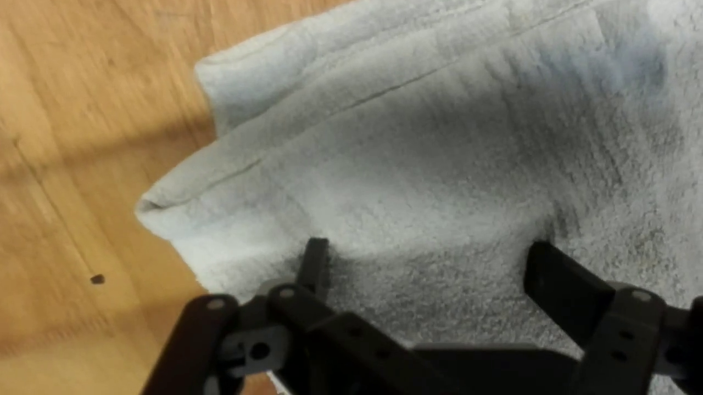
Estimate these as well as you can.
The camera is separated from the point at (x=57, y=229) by sixteen centimetres.
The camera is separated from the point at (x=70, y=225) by sixteen centimetres.
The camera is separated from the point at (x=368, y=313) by sixteen centimetres.
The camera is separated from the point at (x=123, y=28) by fourteen centimetres.
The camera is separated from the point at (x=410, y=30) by thirteen centimetres.
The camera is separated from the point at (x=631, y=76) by thirteen centimetres.
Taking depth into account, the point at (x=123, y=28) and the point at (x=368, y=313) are fourteen centimetres apart.
